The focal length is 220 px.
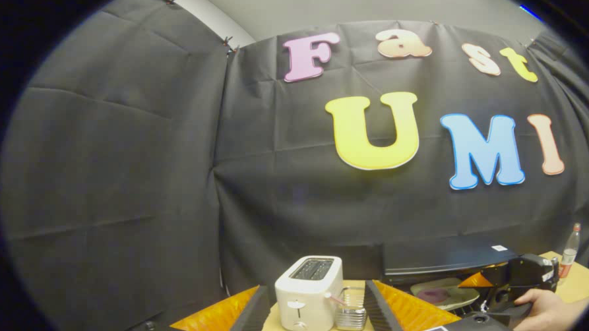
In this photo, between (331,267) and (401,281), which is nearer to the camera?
(401,281)

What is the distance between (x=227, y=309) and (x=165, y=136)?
0.757m

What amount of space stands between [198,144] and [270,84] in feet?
1.593

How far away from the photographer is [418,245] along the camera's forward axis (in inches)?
18.56

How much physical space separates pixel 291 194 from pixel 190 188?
0.383 meters

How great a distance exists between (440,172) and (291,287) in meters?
0.636

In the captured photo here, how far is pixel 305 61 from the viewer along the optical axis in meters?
0.977

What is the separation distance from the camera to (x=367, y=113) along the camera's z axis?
0.767 metres

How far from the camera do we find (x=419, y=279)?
31.0 centimetres

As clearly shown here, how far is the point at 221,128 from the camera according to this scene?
963mm

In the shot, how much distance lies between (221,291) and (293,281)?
475 mm

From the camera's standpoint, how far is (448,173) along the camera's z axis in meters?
0.598

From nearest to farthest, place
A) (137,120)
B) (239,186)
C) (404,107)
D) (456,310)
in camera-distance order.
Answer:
1. (456,310)
2. (137,120)
3. (404,107)
4. (239,186)

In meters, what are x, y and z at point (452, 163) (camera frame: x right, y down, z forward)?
(0.558, -0.030, 0.599)

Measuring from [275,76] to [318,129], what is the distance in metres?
0.450

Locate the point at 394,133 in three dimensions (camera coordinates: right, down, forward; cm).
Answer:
(36.3, -14.3, 70.8)

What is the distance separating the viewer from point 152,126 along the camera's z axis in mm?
626

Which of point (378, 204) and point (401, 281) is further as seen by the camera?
point (378, 204)

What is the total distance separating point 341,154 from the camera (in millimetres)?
749

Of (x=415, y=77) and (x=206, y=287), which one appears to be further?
(x=415, y=77)

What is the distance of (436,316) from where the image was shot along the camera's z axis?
0.203ft

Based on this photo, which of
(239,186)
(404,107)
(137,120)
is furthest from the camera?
(239,186)

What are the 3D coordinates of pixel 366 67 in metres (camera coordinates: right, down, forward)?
(0.311, -0.519, 0.829)
